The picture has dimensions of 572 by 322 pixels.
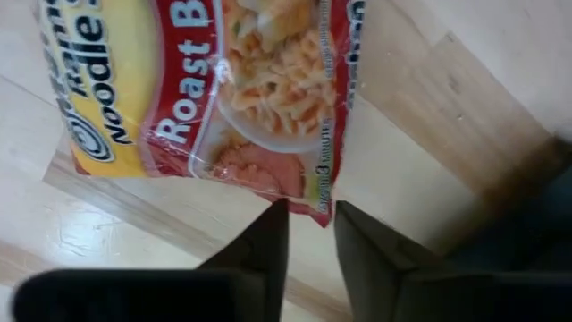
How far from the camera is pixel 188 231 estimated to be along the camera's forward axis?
0.168 m

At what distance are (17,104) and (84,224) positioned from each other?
0.070 m

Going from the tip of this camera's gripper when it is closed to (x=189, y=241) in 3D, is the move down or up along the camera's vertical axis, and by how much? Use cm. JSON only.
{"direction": "down", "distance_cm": 2.7}

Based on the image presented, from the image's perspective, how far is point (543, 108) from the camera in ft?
0.461

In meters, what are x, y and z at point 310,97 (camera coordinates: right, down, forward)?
(0.007, -0.020, 0.088)

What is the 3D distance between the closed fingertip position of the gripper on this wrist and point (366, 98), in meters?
0.062

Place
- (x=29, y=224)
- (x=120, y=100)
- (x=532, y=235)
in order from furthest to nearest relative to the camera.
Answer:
(x=29, y=224) > (x=532, y=235) > (x=120, y=100)

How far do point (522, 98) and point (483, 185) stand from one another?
0.049 metres

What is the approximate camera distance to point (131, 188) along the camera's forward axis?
0.505 ft

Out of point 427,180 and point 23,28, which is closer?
point 23,28

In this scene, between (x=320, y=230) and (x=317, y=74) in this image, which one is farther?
(x=320, y=230)

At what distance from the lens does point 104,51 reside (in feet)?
0.258

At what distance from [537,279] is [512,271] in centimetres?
13.7

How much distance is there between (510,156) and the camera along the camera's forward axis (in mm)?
152

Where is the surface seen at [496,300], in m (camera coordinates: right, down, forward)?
(0.026, 0.017, 0.035)

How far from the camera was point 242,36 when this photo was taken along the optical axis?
8.0 cm

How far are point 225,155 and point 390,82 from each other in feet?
0.277

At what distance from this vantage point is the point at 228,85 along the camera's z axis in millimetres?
87

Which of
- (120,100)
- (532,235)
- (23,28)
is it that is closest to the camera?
(120,100)

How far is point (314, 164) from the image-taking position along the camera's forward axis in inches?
3.91

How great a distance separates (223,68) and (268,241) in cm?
5.0

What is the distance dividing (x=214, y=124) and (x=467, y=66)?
0.383ft

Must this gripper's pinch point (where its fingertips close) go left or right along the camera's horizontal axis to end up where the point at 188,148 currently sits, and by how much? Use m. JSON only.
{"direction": "left", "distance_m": 0.043}

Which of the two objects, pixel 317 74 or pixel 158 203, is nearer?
pixel 317 74

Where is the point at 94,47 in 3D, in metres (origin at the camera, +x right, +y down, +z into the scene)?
(-0.052, -0.031, 0.078)

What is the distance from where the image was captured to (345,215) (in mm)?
88

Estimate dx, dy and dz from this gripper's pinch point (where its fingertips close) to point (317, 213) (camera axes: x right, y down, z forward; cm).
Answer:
(0.2, 0.1, 0.3)
